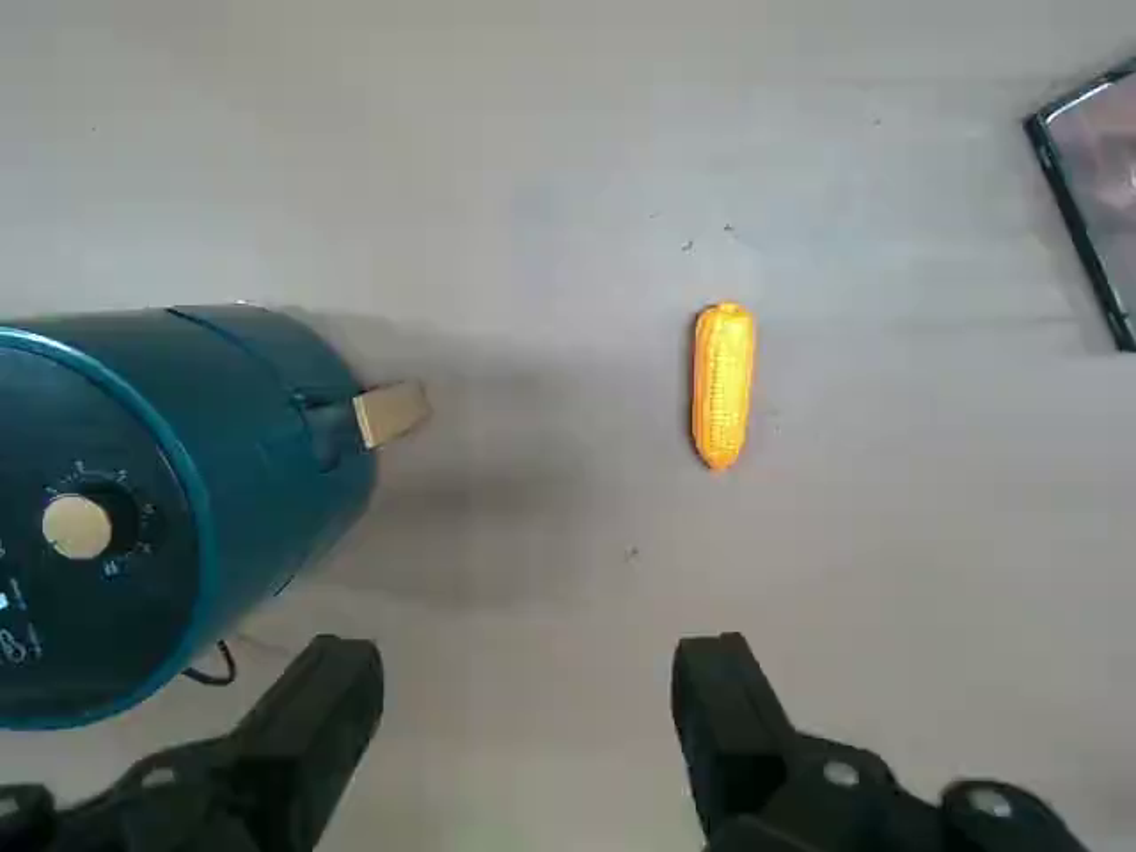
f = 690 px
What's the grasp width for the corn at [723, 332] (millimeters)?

~43 mm.

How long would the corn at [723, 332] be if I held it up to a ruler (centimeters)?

~13.3 cm.

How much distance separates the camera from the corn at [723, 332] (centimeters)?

~53.1 cm.

